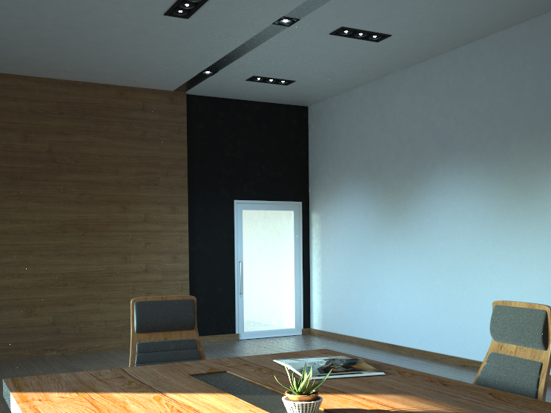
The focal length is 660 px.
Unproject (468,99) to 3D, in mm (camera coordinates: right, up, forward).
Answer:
(2206, 1212, 7701)

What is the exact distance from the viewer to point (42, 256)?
342 inches

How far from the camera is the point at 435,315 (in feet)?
26.3

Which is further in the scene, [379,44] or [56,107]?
[56,107]

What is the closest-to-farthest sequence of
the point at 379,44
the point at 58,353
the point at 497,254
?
the point at 497,254 → the point at 379,44 → the point at 58,353

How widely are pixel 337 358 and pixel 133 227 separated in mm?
6371

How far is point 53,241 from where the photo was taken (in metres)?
8.77

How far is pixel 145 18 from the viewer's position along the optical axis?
6.76m

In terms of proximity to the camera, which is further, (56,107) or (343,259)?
(343,259)

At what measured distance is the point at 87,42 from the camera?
7.47 metres

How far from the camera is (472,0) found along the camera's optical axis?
6424 mm

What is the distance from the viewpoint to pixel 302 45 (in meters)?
7.70

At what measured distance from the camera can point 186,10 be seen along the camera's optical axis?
21.5ft

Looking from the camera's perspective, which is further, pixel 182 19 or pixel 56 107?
pixel 56 107

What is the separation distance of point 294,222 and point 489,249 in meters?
3.92

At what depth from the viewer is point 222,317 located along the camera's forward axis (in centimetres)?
994

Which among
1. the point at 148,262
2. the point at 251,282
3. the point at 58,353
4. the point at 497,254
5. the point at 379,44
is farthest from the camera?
the point at 251,282

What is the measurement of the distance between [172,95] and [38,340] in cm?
393

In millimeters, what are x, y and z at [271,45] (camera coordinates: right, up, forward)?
(-53, 1820, 7685)

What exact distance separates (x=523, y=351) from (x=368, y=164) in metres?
6.41

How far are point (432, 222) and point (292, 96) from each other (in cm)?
324

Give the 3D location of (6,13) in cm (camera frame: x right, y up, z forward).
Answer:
(-262, 186, 655)

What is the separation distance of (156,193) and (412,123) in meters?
3.70
